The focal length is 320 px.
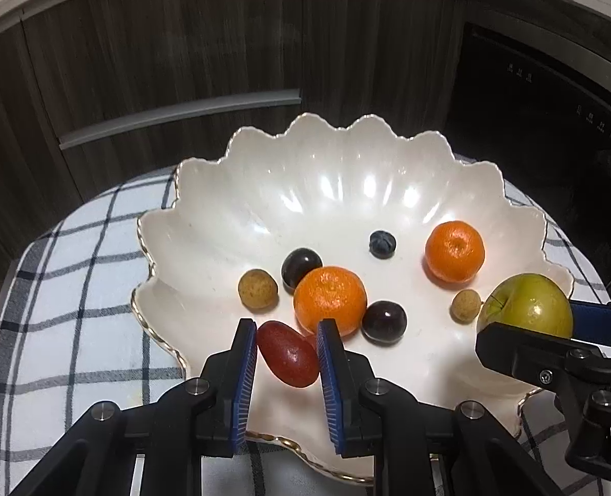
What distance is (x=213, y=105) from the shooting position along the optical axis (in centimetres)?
61.1

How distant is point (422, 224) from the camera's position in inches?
10.27

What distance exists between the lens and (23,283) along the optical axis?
19.8 cm

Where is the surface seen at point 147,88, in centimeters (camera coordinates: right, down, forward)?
(-32.4, -33.5, 53.6)

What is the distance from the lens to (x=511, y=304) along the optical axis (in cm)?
10.6

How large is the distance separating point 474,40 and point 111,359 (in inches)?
33.27

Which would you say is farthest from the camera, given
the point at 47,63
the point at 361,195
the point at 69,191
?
the point at 69,191

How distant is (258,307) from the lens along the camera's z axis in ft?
0.649

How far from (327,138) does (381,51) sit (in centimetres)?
51.2

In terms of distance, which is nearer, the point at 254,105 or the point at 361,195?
the point at 361,195

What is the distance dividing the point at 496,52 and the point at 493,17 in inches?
3.33

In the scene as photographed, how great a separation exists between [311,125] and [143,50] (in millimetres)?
474

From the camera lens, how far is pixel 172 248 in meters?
0.185

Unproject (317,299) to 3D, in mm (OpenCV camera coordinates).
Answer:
(7, 29, 175)

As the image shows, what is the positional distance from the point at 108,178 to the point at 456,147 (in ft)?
2.920

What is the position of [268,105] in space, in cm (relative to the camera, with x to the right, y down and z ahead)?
(-7.9, -31.5, 64.3)

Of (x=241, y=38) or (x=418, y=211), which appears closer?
(x=418, y=211)

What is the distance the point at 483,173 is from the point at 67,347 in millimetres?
360

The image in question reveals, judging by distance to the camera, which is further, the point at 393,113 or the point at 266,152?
the point at 393,113

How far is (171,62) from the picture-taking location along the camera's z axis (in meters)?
0.513

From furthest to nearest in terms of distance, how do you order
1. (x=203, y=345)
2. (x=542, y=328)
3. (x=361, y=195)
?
(x=361, y=195) → (x=203, y=345) → (x=542, y=328)

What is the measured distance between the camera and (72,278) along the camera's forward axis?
213 millimetres

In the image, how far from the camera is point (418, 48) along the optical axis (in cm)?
61.4
